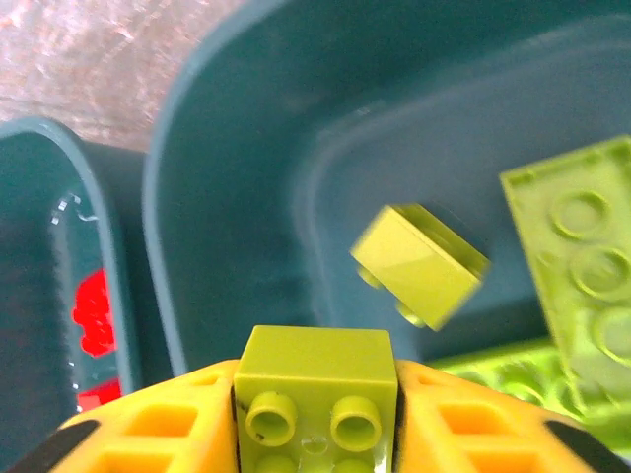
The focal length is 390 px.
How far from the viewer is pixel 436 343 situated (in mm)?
137

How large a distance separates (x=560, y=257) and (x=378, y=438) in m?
0.07

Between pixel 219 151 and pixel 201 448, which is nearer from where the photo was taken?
pixel 201 448

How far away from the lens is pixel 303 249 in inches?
6.23

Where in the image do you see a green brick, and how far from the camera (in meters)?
(315, 371), 0.076 meters

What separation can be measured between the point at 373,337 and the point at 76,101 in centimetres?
23.7

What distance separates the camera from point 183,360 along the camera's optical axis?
108mm

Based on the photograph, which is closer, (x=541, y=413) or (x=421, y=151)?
(x=541, y=413)

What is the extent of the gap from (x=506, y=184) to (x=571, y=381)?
5.6 cm

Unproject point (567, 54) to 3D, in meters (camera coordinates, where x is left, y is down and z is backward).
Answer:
(-0.070, -0.050, -0.108)

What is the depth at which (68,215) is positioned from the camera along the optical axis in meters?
0.24

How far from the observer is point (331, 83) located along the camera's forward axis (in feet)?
0.38

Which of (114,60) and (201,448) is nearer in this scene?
(201,448)

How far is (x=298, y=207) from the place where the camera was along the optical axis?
0.509 feet

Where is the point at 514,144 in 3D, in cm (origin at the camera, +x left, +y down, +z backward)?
(-6.0, -2.7, -11.8)

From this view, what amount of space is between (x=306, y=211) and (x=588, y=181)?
94 millimetres

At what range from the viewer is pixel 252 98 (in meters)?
0.11

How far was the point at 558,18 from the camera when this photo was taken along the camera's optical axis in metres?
0.10
